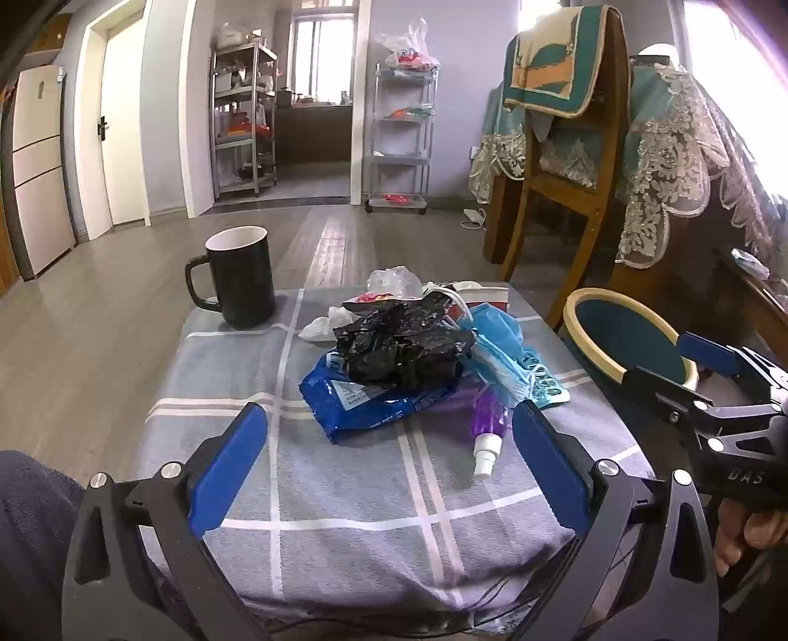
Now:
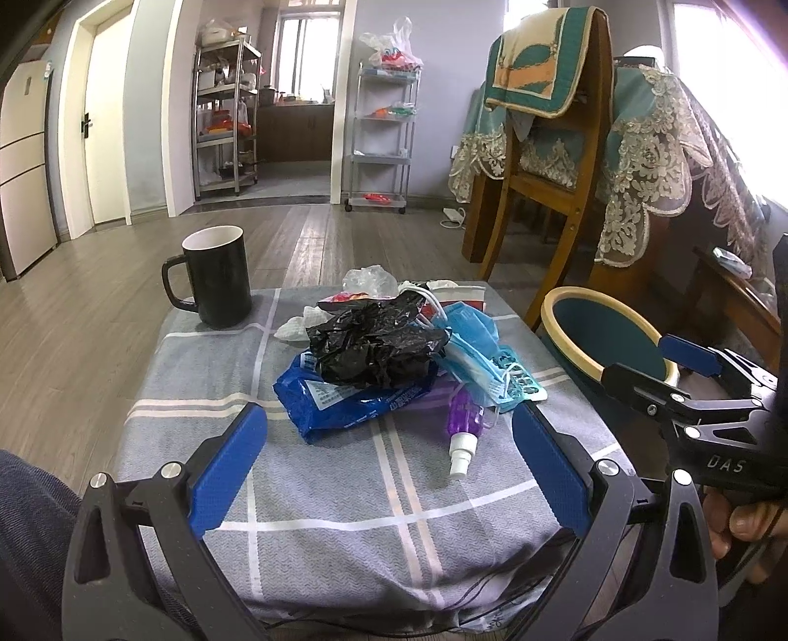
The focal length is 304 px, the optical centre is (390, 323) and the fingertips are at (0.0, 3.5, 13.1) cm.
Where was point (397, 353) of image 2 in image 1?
[426, 354]
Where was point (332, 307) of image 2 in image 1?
[357, 308]
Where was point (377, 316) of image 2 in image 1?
[403, 317]
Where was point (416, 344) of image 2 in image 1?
[445, 345]
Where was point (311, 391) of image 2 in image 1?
[337, 391]
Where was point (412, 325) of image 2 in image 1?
[439, 326]
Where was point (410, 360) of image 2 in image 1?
[438, 361]
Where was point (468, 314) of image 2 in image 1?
[493, 315]
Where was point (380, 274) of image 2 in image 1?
[405, 275]
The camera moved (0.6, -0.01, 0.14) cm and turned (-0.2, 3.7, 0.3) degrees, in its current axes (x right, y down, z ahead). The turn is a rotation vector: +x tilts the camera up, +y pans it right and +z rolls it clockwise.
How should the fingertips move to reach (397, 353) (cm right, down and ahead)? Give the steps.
Same point in image 1: (426, 354)
Lens distortion: small
With the camera's turn undone = (426, 354) rotated by (0.2, -3.7, -0.3) degrees = (406, 353)
Disparity in x = 406 - 397 = 9 px, too small to triangulate
Estimated depth ≈ 19.8 cm
Right of the camera = (x - centre x) * depth / focal length = (397 - 390) * 19.8 / 304 = 0.5 cm
Down from the camera = (y - centre y) * depth / focal length = (353 - 323) * 19.8 / 304 = 2.0 cm
Offset = (right, down, depth) - fingertips = (0.5, 2.0, 19.8) - (0.0, 3.5, 13.1) = (0.5, -1.5, 6.7) cm
Would the fingertips close on that exact spot? no
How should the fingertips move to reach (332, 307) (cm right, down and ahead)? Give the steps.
Same point in image 1: (357, 308)
Lens distortion: small
With the camera's turn undone = (357, 308) rotated by (0.2, -3.7, -0.3) degrees = (337, 307)
Disparity in x = 337 - 332 = 5 px, too small to triangulate
Estimated depth ≈ 32.4 cm
Right of the camera = (x - centre x) * depth / focal length = (332 - 390) * 32.4 / 304 = -6.2 cm
Down from the camera = (y - centre y) * depth / focal length = (307 - 323) * 32.4 / 304 = -1.7 cm
Offset = (right, down, depth) - fingertips = (-6.2, -1.7, 32.4) - (0.0, 3.5, 13.1) = (-6.2, -5.2, 19.3) cm
Would the fingertips close on that exact spot? no
